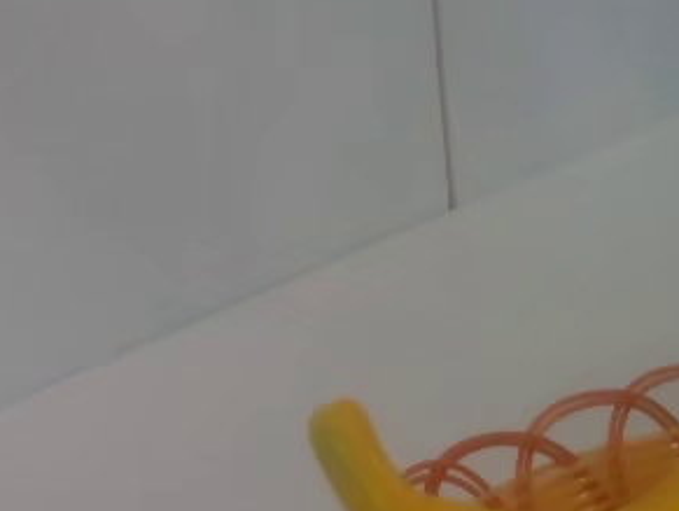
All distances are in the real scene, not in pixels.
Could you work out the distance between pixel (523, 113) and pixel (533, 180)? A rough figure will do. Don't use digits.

Four centimetres

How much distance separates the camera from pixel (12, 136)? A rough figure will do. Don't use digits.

Fifty-six centimetres

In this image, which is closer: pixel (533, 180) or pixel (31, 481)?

Pixel (31, 481)

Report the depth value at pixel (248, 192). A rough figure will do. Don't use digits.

Sixty-five centimetres

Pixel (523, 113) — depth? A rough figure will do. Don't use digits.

Eighty centimetres

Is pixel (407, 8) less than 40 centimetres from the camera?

No

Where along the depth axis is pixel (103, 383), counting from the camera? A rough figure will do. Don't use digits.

Fifty-nine centimetres

